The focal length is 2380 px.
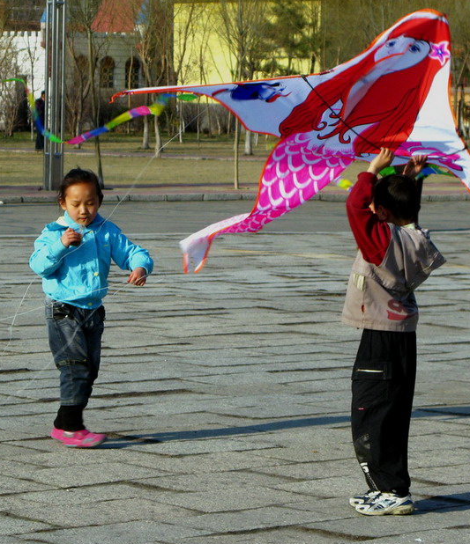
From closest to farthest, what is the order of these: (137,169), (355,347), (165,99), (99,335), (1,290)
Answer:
(165,99), (99,335), (355,347), (1,290), (137,169)

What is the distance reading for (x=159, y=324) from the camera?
744 inches

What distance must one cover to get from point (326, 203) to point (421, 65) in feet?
127

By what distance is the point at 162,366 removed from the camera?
50.8ft

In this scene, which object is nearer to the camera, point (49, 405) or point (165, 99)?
point (165, 99)

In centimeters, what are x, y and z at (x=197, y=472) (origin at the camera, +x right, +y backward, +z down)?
(-16, -1051, 88)

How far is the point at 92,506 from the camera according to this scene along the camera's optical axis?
368 inches

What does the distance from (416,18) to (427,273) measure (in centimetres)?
115

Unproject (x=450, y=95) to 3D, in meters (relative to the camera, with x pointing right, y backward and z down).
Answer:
(0.91, -10.11, -0.75)

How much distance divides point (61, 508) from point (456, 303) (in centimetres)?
1275

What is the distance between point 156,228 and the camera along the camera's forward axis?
35752mm

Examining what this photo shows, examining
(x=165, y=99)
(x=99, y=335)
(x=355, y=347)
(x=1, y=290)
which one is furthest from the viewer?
(x=1, y=290)

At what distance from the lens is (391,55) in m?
10.0

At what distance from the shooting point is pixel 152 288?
2311 cm

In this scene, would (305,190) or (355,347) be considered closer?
(305,190)

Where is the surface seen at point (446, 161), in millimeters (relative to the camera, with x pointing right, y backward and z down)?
(887, -9979, -464)

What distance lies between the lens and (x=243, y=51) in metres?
71.7

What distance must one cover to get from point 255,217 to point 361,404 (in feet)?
3.03

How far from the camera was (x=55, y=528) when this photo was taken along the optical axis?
875 centimetres

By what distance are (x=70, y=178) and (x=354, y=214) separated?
8.16 feet

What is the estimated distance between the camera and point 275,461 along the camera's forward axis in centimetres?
1091

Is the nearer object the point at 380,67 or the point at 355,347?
the point at 380,67

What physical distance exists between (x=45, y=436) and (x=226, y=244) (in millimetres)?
19646
